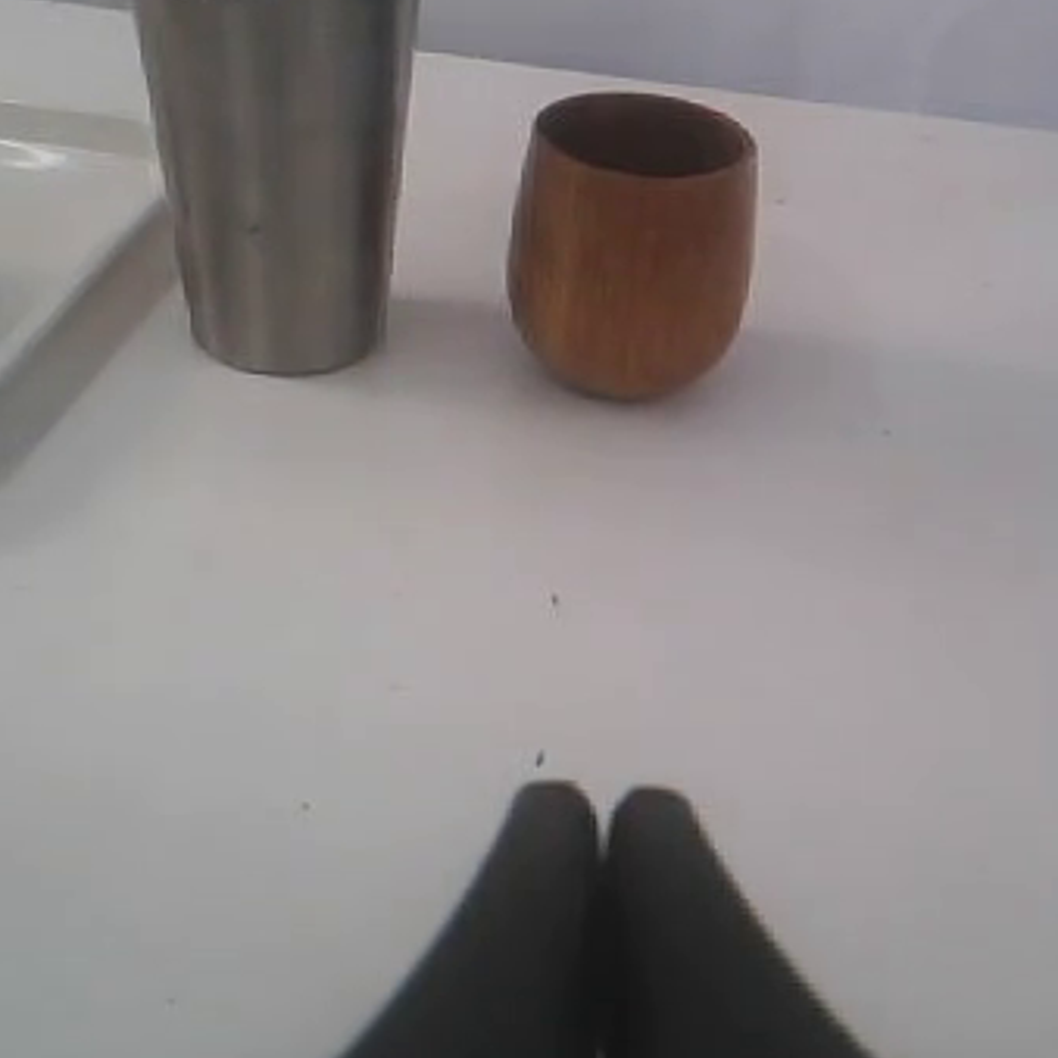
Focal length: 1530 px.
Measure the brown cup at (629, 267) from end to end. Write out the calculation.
Real span ≈ 10.0 cm
Edge pixels: (611, 398), (654, 98)
Span in the image = √((654 − 611)² + (398 − 98)²) = 303 px
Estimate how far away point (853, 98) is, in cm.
75.9
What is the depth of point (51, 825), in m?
0.330
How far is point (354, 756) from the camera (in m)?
0.354
